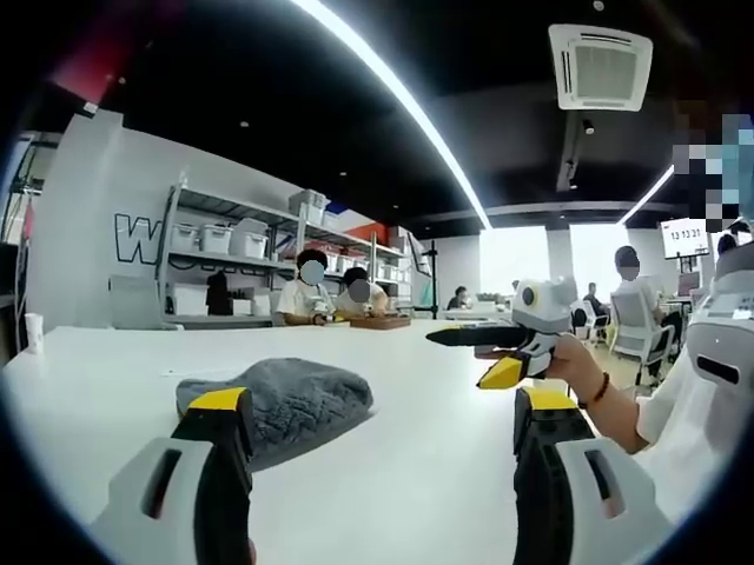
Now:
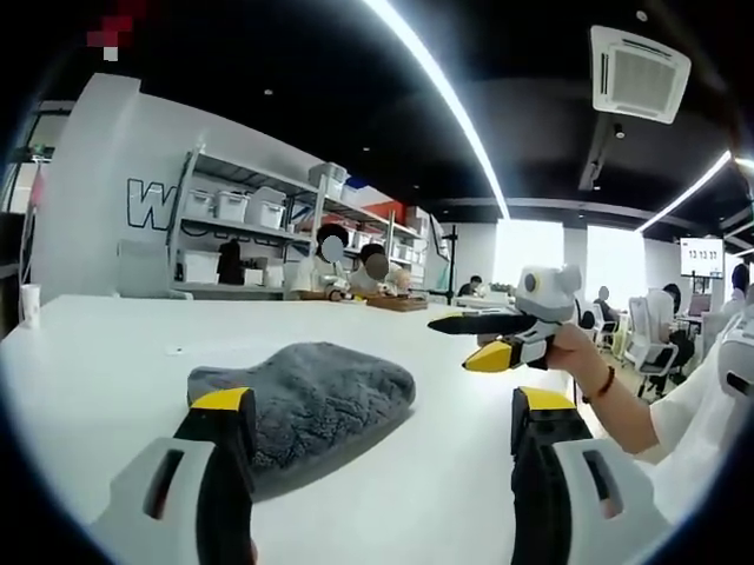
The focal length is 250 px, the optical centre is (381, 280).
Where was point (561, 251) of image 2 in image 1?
[546, 254]
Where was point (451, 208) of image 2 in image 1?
[433, 224]
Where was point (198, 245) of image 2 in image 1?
[186, 278]
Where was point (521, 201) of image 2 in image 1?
[500, 210]
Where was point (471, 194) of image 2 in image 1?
[451, 208]
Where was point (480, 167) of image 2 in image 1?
[455, 181]
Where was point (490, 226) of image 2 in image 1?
[473, 238]
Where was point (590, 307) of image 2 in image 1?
[581, 305]
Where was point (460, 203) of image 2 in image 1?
[440, 218]
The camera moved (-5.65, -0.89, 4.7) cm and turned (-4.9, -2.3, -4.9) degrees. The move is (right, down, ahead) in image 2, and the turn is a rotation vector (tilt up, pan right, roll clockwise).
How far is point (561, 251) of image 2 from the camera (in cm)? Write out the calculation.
Match in image 1: (546, 254)
Lens distortion: too large to triangulate
Depth ≈ 470.8 cm
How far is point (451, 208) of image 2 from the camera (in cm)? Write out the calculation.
Match in image 1: (433, 224)
Lens distortion: small
Corrected for the turn = (433, 224) rotated by (4.9, 2.3, 4.9) degrees = (451, 206)
Shift in y = 206 - 208 = -2 px, too small to triangulate
Depth ≈ 575.3 cm
